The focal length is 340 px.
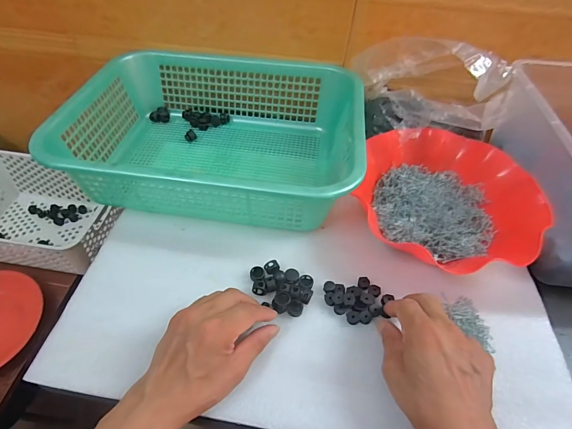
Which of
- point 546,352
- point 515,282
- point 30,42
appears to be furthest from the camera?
point 30,42

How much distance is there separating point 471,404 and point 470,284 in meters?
0.158

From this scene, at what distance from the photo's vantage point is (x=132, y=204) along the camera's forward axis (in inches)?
16.81

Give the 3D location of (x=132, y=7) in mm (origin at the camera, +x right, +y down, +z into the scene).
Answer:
(-241, -321, 536)

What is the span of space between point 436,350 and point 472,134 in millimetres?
337

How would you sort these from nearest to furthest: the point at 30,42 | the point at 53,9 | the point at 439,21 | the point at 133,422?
1. the point at 133,422
2. the point at 439,21
3. the point at 53,9
4. the point at 30,42

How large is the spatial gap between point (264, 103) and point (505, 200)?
0.383 m

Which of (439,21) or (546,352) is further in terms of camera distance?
(439,21)

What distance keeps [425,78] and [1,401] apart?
0.840 m

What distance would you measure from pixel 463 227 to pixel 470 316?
0.387 feet

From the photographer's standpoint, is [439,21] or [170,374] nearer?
[170,374]

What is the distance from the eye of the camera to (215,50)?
1.866 feet

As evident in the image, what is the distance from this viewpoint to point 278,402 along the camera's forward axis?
1.022 feet

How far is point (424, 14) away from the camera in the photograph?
500mm

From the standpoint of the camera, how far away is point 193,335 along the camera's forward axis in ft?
0.905

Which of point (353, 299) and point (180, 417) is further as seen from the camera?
point (353, 299)

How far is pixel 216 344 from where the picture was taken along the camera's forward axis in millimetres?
273

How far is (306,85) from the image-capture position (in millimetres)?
562

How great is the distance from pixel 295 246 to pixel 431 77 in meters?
0.381

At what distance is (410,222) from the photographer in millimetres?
434

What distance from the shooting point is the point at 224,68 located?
56.3 cm

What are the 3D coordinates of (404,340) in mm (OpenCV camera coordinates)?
(102, 110, 296)

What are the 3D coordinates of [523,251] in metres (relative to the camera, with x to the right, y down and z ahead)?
(0.250, 0.040, 0.373)
